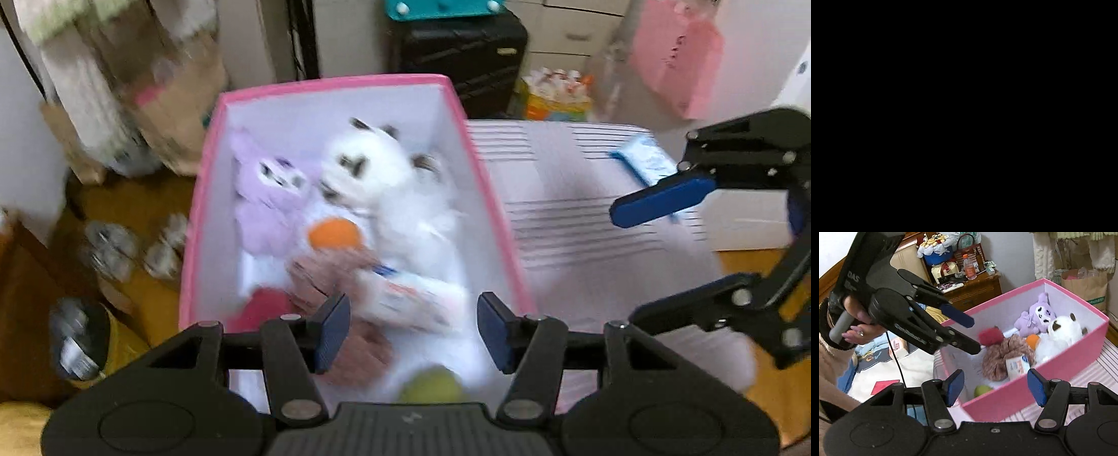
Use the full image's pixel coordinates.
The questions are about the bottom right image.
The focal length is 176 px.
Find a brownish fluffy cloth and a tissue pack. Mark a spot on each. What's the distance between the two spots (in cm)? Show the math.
Brownish fluffy cloth: pixel (1002, 356), depth ≈ 35.1 cm
Tissue pack: pixel (1017, 366), depth ≈ 30.9 cm
Difference in the image plane ≈ 2.8 cm
Depth difference = 35.1 - 30.9 = 4.2 cm
Distance = √(difference in the image plane² + depth difference²) = √(2.8² + 4.2²) = 5.0 cm
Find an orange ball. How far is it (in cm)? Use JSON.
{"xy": [1031, 340], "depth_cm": 35.3}
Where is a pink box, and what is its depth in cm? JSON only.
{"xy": [1068, 361], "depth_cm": 26.1}
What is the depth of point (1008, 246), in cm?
129.7
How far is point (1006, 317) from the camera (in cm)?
41.7
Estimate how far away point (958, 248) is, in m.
1.096
